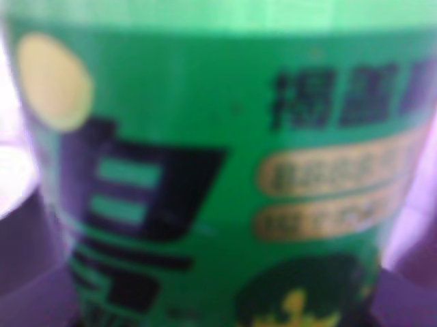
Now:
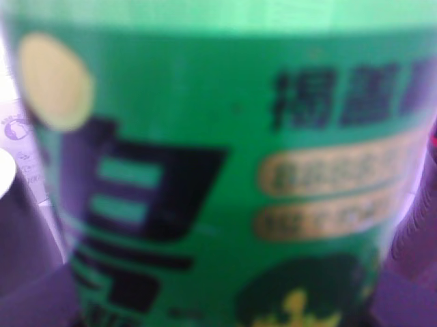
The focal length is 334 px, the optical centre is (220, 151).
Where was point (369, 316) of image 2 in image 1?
on the gripper
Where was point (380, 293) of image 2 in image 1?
on the gripper
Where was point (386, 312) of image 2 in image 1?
on the gripper
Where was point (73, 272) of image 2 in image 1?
on the gripper
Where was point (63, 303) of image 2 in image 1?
on the gripper
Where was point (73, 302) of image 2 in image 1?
on the gripper
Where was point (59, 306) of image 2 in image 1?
on the gripper
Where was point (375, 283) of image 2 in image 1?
on the gripper
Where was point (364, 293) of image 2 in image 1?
on the gripper
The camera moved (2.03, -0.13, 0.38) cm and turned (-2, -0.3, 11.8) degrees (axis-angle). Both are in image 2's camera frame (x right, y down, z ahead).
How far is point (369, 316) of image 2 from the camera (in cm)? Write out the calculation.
Same point in image 1: it moves with the camera, so can't triangulate
Depth by eye ≈ 5.5 cm
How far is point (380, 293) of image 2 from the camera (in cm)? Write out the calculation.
Same point in image 1: it moves with the camera, so can't triangulate
Depth by eye ≈ 6.4 cm
